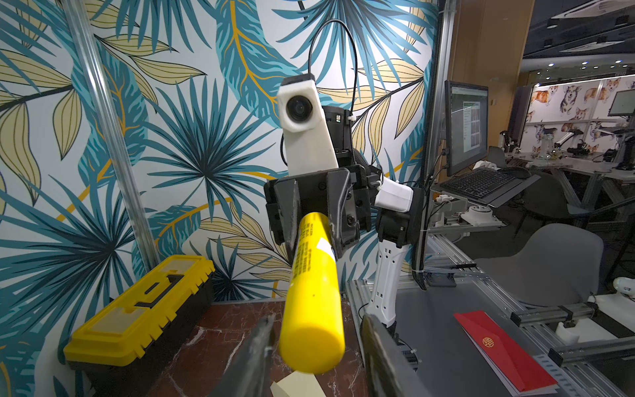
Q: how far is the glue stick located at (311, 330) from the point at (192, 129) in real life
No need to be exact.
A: 789 millimetres
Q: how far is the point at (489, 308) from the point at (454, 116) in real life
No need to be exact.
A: 625 millimetres
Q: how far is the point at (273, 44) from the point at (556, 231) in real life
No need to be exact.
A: 1384 millimetres
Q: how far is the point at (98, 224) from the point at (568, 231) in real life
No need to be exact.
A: 1764 millimetres
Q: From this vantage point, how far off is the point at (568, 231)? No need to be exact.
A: 963 millimetres
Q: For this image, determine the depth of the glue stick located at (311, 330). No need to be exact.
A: 79 millimetres
